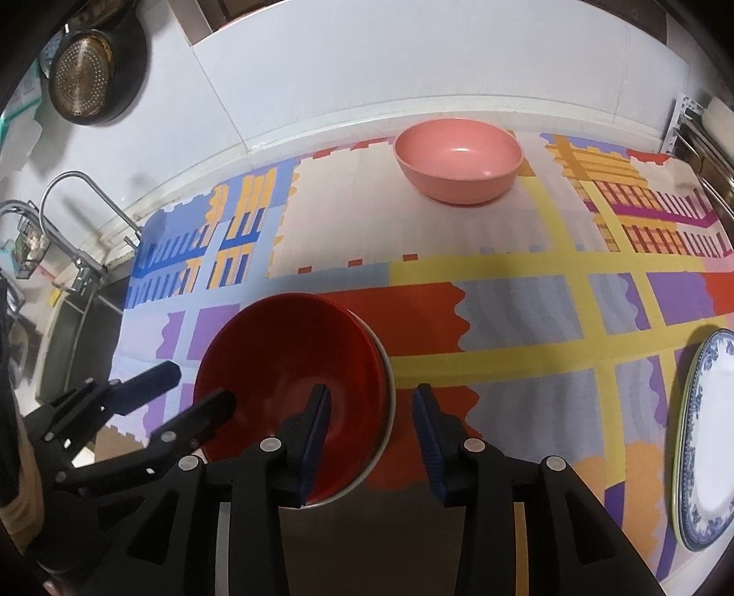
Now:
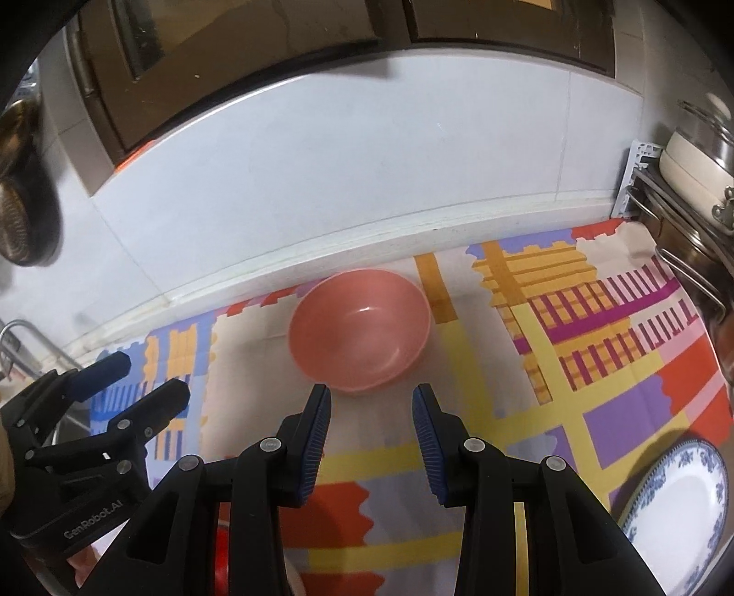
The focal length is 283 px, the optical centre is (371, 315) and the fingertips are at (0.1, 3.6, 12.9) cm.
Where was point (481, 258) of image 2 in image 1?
[552, 143]
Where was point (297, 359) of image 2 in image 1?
[404, 162]
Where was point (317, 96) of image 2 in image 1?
out of view
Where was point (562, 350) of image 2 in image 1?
[623, 221]
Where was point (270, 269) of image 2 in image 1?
[364, 120]
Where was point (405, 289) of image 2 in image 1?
[499, 136]
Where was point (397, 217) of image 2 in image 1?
[482, 95]
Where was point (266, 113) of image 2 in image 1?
out of view
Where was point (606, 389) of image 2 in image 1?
[662, 262]
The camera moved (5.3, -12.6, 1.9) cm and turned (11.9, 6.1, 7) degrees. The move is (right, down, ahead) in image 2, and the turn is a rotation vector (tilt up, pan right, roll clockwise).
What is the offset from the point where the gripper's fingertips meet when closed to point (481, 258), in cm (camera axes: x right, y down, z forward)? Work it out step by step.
In image 1: (552, 143)
Lens distortion: too large to triangulate
Depth: about 31.8 cm
Right of the camera: about 13.2 cm
Down from the camera: about -6.8 cm
Offset = (right, down, depth) - fingertips = (13.2, -6.8, 31.8) - (0.1, 3.6, 12.9) = (13.1, -10.4, 18.9) cm
Is that point where the fingertips would close? no
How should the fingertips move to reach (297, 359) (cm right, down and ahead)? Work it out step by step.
In image 1: (404, 162)
Lens distortion: too large to triangulate
Depth: about 23.4 cm
Right of the camera: about -6.3 cm
Down from the camera: about 3.8 cm
Offset = (right, down, depth) - fingertips = (-6.3, 3.8, 23.4) - (0.1, 3.6, 12.9) = (-6.4, 0.2, 10.5) cm
Is that point where the fingertips would close? no
